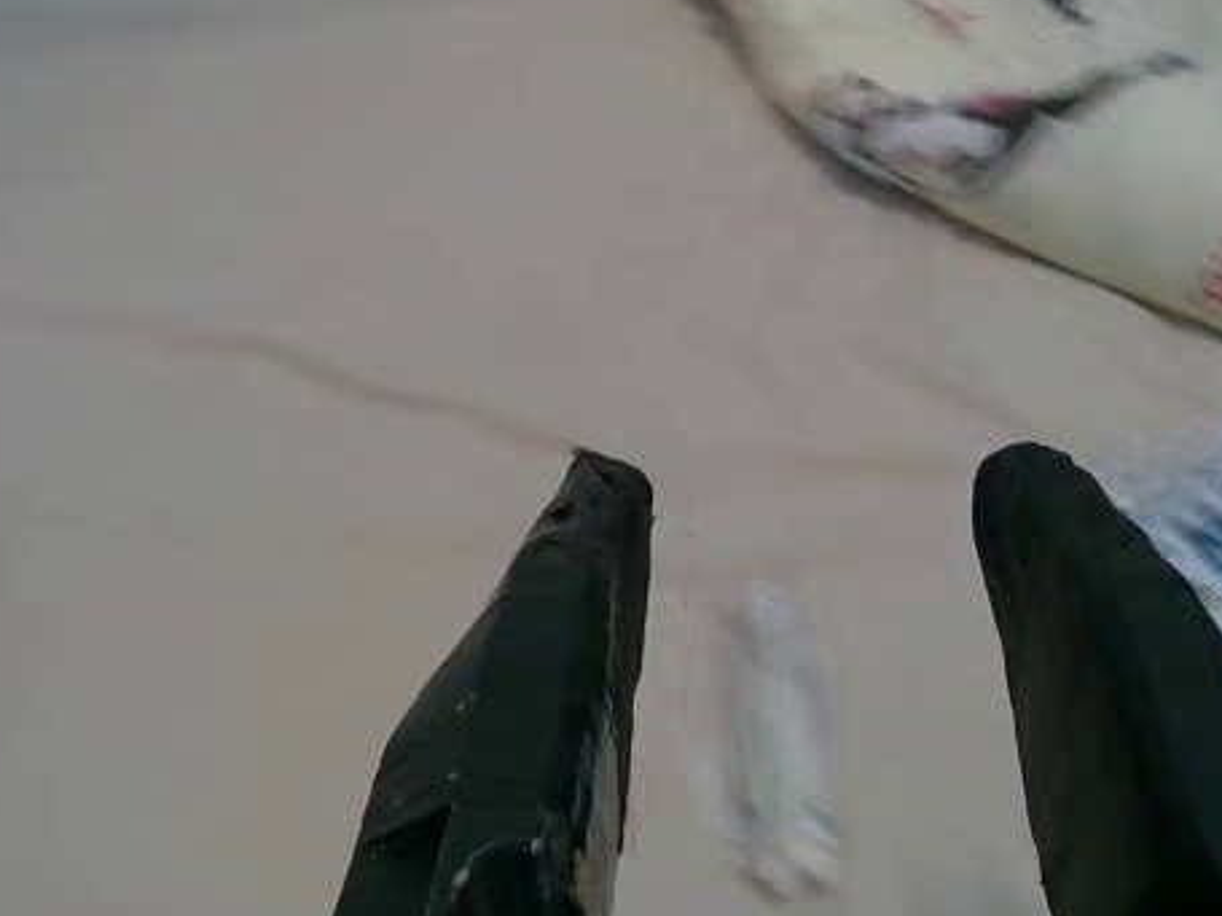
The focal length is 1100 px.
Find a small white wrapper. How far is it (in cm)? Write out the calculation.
Position in the image: (774, 745)
Edges: (757, 589), (790, 899)
Size in the image = sqrt((790 - 757)**2 + (899 - 589)**2) = 312 px
Actual size ~ 14.2 cm
Depth = focal length * actual size / size in the image = 1100 * 14.2 / 312 = 50.1 cm
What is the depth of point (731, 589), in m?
0.543
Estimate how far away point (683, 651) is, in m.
0.518
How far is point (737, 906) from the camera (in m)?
0.441
